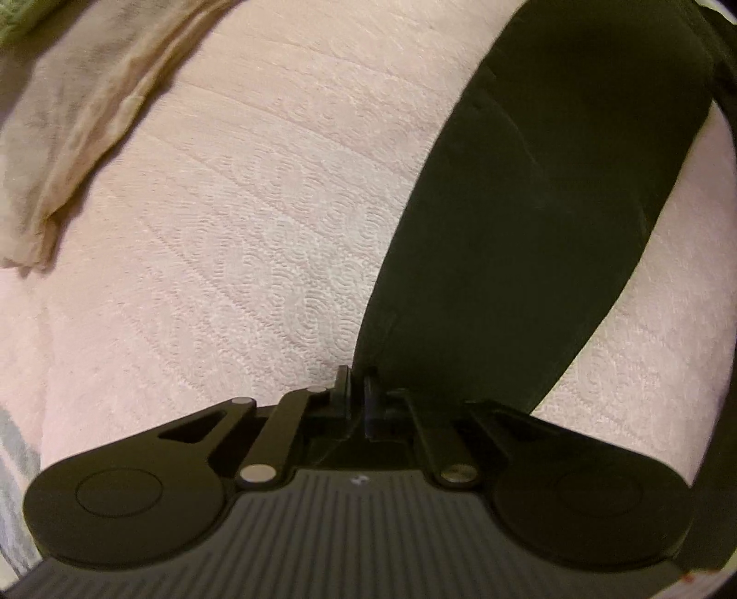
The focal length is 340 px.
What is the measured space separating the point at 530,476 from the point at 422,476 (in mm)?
23

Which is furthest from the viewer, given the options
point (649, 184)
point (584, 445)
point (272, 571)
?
point (649, 184)

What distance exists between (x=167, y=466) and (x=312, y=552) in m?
0.038

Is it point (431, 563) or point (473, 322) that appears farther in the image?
point (473, 322)

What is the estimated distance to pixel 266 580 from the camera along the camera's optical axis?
0.036m

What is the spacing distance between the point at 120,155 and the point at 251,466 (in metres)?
0.311

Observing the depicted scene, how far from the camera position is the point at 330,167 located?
188 mm

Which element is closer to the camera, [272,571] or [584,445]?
[272,571]

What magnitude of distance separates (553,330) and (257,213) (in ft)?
0.585

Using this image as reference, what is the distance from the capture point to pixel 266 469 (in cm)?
6.3

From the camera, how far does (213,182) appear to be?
20.2 centimetres

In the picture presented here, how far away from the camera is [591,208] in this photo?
0.152 metres

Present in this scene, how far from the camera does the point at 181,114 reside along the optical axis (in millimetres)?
218

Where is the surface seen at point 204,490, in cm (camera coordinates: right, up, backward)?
(-3.2, -3.5, -5.4)

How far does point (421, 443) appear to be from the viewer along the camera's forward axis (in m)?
0.077

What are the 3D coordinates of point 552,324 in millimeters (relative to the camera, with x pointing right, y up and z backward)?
(93, -9, -156)

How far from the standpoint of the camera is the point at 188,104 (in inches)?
8.57

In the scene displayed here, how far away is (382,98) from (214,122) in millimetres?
125

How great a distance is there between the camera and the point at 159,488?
0.051m

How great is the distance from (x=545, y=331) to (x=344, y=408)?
0.111 m

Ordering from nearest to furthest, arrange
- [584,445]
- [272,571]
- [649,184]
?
[272,571] < [584,445] < [649,184]

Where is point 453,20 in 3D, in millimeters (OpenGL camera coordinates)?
(65, 222, -188)
